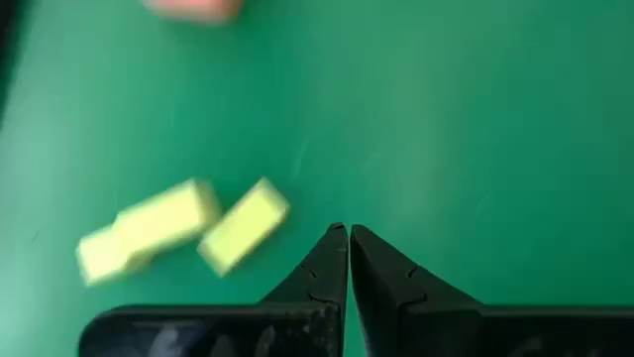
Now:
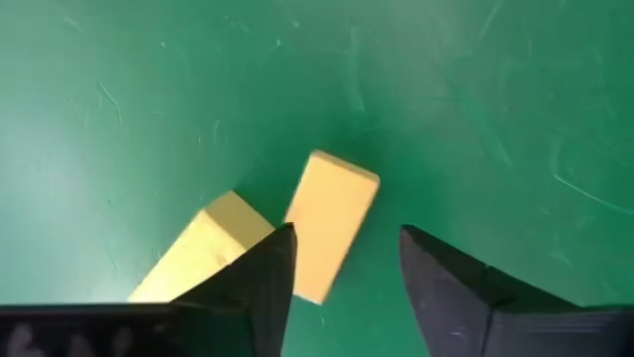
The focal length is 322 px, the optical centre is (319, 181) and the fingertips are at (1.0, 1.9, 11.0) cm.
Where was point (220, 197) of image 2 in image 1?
[201, 179]
